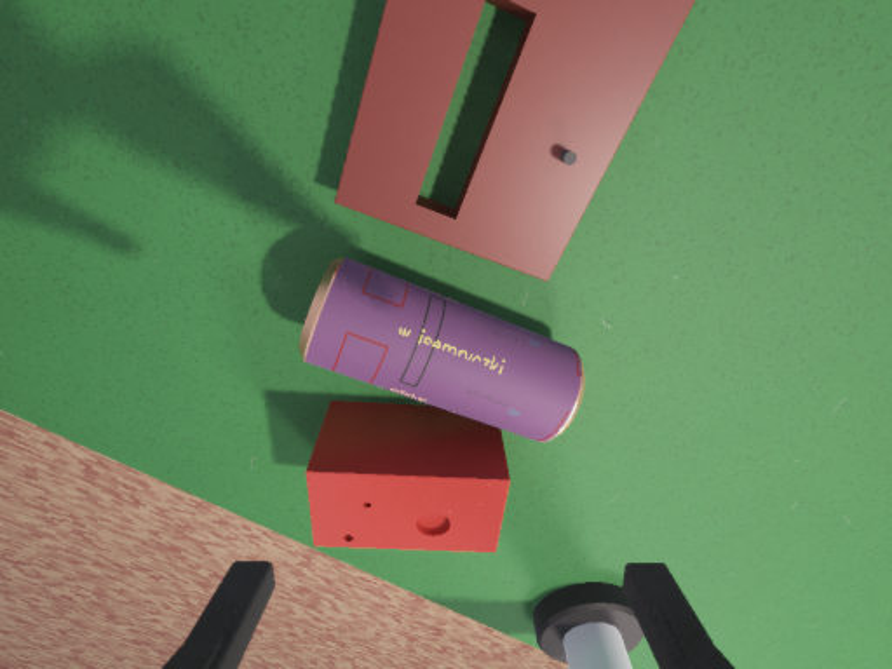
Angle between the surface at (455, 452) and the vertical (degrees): 0
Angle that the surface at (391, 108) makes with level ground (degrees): 0
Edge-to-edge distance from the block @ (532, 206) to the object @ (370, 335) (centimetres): 2.2
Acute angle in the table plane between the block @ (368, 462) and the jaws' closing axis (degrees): 4
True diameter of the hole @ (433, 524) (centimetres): 1.9
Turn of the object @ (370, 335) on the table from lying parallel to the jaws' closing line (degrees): 24
